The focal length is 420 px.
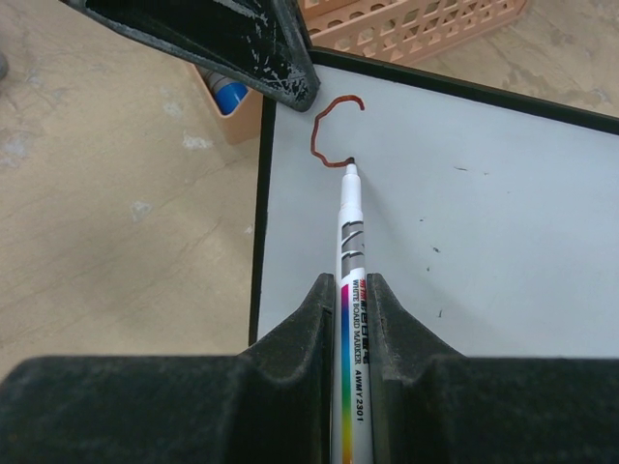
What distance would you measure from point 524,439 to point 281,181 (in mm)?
179

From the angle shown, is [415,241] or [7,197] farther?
[7,197]

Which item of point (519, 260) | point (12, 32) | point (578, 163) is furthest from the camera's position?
point (12, 32)

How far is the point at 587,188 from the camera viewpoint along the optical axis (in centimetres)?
17.5

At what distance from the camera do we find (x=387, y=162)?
0.613 ft

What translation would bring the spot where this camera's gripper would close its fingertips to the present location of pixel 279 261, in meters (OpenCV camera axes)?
(-0.031, -0.002, 0.082)

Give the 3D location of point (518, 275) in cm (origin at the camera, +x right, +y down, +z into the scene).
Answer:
(11.1, 2.3, 21.1)

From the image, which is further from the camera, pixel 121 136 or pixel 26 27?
pixel 26 27

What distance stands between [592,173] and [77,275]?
33.7 centimetres

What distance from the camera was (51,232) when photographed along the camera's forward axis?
1.102 feet

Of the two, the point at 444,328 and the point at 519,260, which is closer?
the point at 519,260

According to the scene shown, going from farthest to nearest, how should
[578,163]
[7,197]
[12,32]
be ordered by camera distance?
1. [12,32]
2. [7,197]
3. [578,163]

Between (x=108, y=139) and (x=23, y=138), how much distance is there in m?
0.06

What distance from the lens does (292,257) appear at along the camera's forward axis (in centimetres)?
22.8

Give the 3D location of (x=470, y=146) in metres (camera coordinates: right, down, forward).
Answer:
(0.070, -0.037, 0.175)

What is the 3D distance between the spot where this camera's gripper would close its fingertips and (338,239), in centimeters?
1.6

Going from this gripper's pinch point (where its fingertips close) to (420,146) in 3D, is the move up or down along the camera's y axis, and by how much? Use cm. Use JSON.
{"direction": "up", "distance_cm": 5.5}

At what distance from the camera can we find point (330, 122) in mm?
180

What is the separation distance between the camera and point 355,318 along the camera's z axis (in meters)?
0.12

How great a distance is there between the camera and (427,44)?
1.232ft

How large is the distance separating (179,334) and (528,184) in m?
0.26

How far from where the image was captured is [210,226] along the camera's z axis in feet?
1.11

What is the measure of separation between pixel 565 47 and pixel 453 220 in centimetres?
33.1

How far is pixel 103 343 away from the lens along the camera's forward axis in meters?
0.31

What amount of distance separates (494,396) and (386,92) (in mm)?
155

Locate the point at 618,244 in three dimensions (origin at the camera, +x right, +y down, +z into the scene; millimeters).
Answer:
(152, 6, 189)

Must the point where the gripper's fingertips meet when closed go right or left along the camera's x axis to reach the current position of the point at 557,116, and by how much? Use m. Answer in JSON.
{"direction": "right", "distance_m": 0.084}
